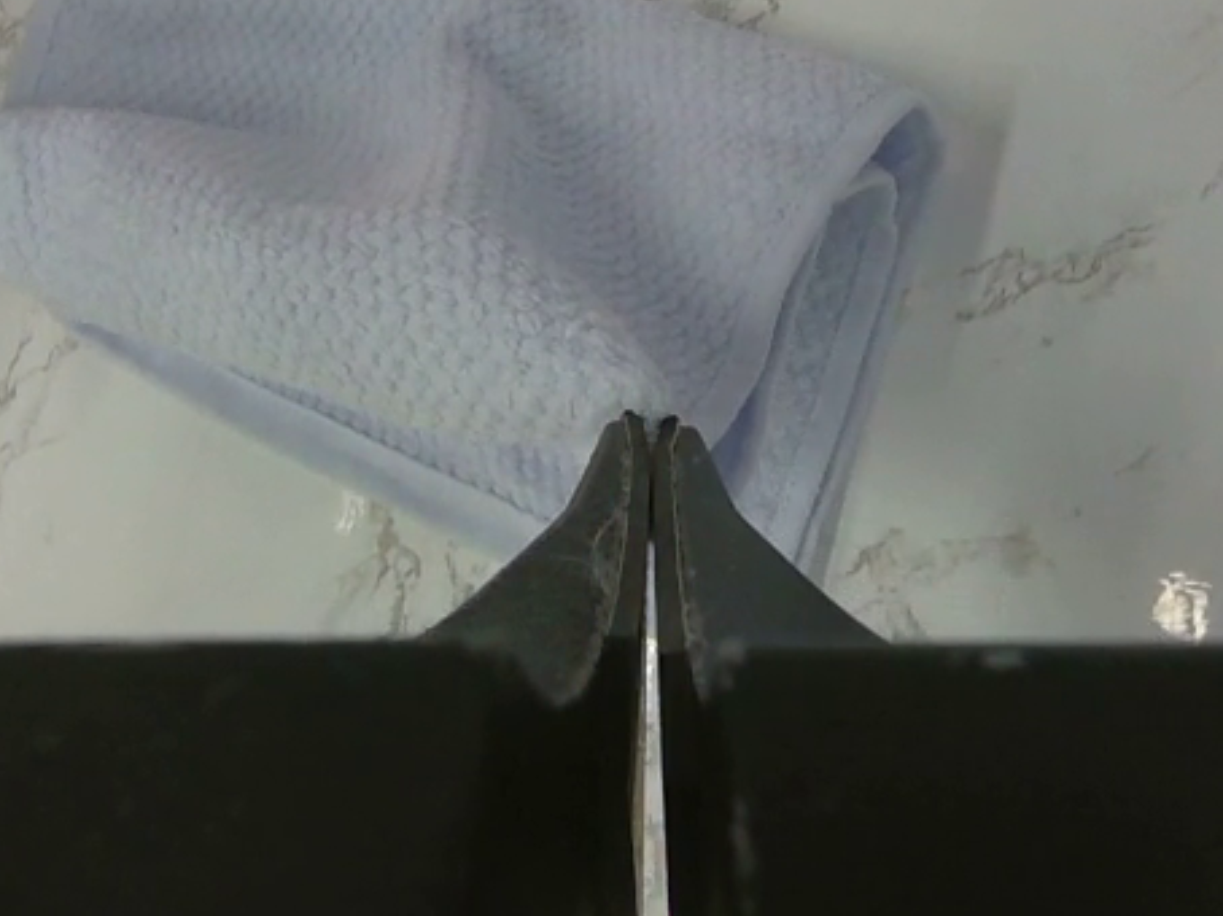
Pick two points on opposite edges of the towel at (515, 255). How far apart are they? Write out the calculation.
True size ~ 19.9 cm
Endpoints: (4, 107), (879, 361)
Size in pixels = sqrt((879 - 4)**2 + (361 - 107)**2) = 911 px
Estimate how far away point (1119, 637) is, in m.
0.196
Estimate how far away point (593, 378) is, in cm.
16.4
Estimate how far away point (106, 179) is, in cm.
21.5
